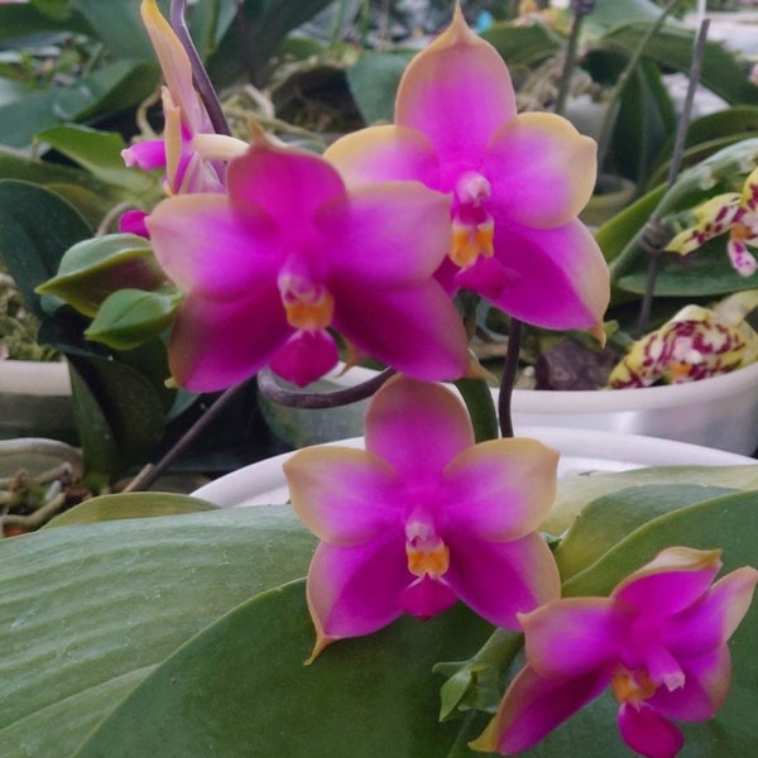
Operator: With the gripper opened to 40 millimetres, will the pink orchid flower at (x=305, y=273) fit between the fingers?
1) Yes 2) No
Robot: 2
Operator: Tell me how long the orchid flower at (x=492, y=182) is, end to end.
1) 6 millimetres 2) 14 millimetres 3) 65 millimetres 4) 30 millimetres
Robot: 3
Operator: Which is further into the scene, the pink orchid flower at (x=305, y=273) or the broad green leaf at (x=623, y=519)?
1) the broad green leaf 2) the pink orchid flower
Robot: 1
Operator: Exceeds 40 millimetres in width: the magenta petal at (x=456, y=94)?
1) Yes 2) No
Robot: 2
